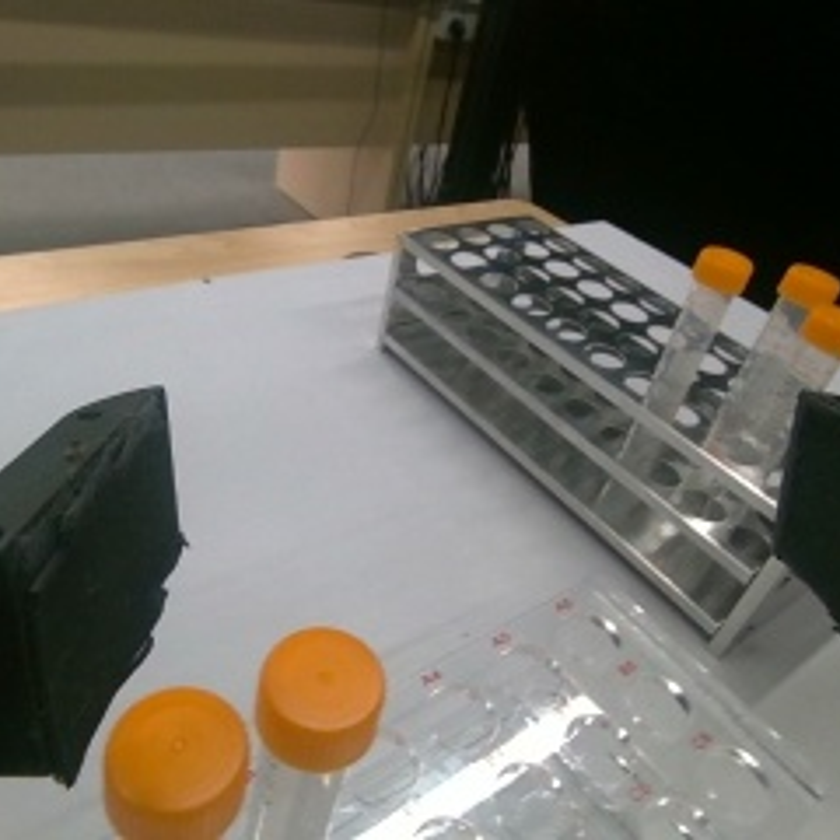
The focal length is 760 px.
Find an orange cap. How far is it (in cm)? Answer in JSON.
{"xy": [180, 740], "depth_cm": 11.1}
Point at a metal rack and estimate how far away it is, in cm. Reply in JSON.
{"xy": [530, 330], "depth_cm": 34.7}
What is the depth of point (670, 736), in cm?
18.7
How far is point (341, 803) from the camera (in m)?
0.160
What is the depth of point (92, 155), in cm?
235.1
